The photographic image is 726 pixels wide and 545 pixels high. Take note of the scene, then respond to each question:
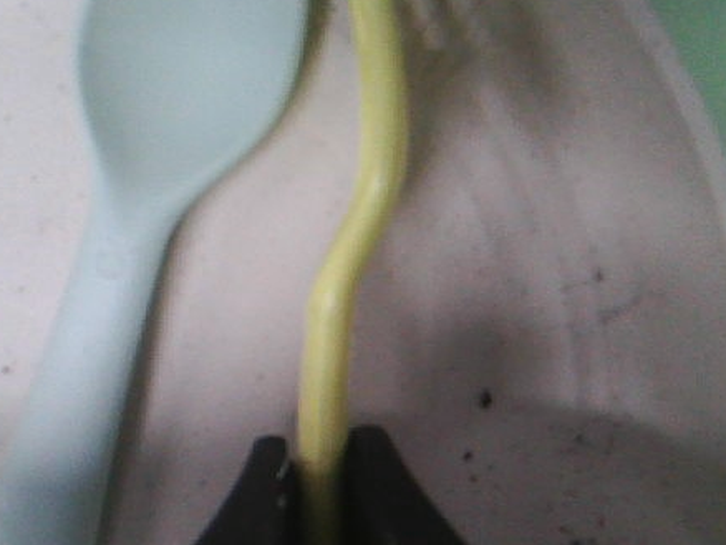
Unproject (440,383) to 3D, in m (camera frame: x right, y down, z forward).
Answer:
(0.012, 0.017, 0.129)

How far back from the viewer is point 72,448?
0.123 m

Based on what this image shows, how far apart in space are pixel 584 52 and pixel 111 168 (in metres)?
0.073

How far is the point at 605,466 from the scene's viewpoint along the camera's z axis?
12.5cm

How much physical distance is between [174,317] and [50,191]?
27 mm

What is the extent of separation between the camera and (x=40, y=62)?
12.1cm

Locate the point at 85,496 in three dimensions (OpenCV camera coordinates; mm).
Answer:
(-42, 34, 123)

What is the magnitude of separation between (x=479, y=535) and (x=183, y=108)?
3.13 inches

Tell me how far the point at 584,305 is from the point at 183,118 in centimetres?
6.6

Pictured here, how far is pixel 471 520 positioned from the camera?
12.9cm

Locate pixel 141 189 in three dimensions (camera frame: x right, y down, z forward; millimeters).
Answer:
(-33, -12, 120)

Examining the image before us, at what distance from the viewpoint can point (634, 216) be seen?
0.408ft

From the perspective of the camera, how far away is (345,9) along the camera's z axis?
12.5cm

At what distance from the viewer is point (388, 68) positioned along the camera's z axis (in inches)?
4.58

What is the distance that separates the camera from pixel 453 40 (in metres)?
0.125

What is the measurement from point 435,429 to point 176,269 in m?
0.048

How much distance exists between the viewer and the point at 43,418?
0.407ft

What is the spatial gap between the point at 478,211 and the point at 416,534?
0.059m
